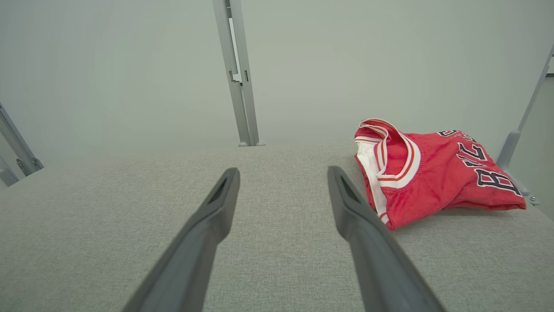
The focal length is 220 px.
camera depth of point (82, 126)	881 millimeters
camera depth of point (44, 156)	966 millimeters
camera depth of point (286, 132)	827 millimeters
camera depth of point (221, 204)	85 millimeters
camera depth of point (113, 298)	241 millimeters
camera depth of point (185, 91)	782 millimeters
